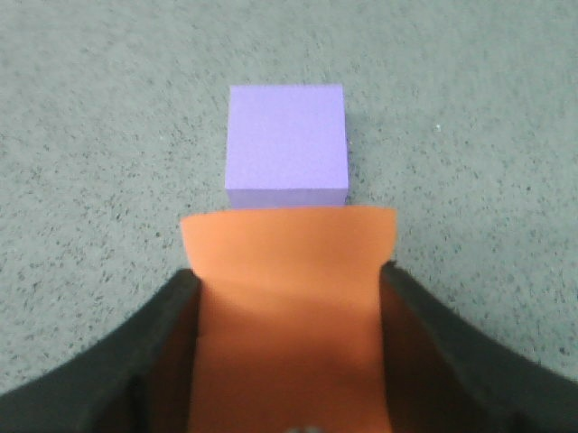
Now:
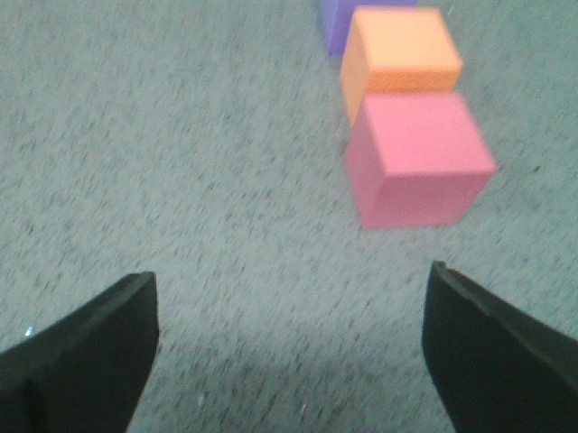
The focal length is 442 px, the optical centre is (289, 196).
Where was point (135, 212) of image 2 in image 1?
out of view
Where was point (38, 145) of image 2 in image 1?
out of view
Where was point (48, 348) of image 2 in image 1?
on the gripper
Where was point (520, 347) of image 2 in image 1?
on the gripper
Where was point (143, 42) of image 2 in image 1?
out of view
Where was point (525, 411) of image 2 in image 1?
on the gripper
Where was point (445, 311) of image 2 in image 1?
on the gripper
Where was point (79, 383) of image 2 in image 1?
on the gripper
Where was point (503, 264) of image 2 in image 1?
out of view
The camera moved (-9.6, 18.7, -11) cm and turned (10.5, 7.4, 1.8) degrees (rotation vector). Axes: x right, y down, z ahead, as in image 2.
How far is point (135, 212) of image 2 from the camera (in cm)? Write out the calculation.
In image 1: out of view, so can't triangulate
Depth by eye ≈ 26.4 cm
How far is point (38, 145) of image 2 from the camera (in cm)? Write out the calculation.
In image 1: out of view, so can't triangulate
Depth by eye ≈ 28.6 cm
